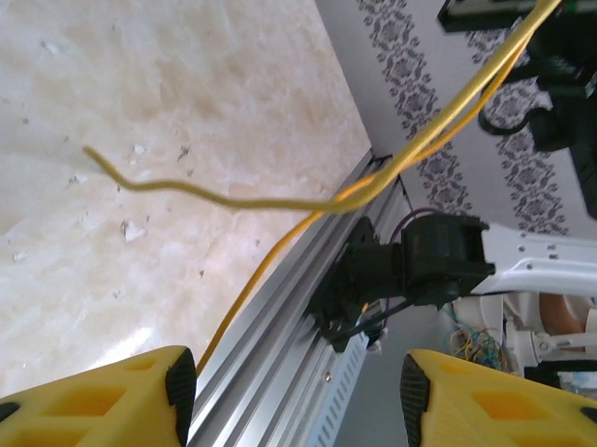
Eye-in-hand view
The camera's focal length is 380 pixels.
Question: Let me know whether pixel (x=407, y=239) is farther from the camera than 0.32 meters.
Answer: yes

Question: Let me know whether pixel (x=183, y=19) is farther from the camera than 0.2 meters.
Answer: yes

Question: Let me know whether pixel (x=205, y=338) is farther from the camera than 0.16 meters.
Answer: yes

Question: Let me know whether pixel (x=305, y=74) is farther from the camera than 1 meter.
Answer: no

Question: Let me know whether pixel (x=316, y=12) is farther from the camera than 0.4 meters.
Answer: yes

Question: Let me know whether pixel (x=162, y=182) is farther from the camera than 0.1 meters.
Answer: yes

